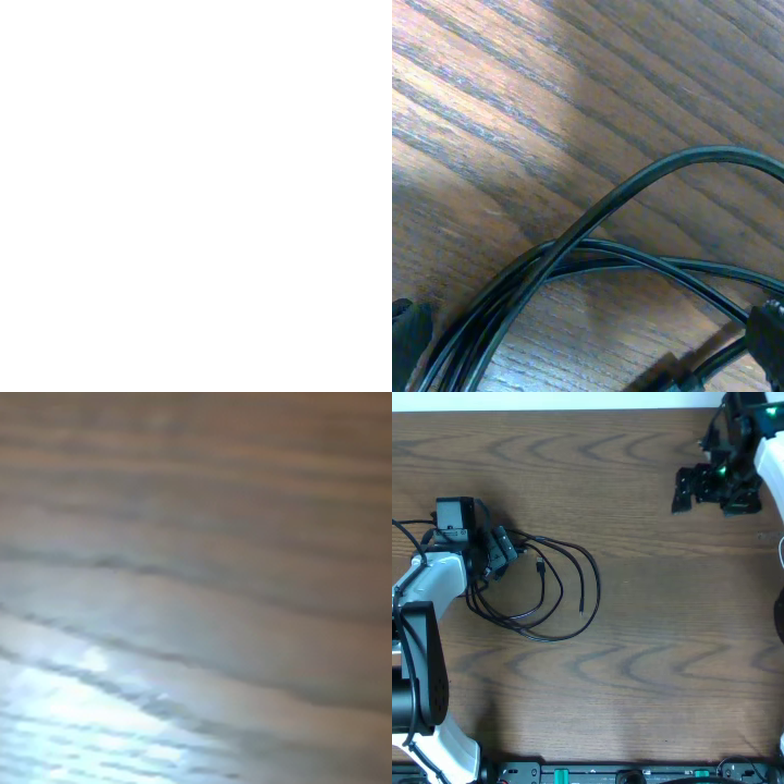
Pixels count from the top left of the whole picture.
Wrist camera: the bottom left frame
Say the depth of the surface at [65, 572]. Measure in centimetres. Tell me briefly. -> Depth: 19.3cm.
From where this photo was taken, how far away is the surface at [200, 744] in centimetres? Tell me briefly. -> 20.7cm from the camera.
Depth of the surface at [263, 738] from the viewer in centimetres? Tell me briefly. -> 20.5cm or so.
